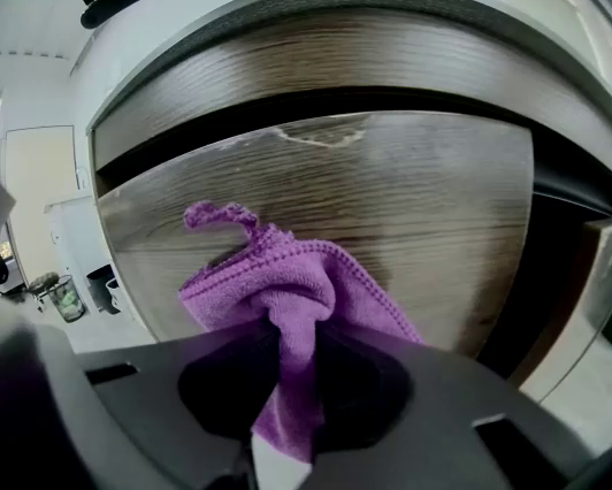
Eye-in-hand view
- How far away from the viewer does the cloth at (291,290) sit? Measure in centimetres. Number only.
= 9.2
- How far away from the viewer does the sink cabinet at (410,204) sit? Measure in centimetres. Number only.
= 8.4
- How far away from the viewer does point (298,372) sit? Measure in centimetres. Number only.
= 9.0
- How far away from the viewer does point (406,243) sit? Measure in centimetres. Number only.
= 9.2
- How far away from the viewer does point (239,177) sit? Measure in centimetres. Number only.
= 8.8
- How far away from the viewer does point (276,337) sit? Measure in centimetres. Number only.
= 8.9
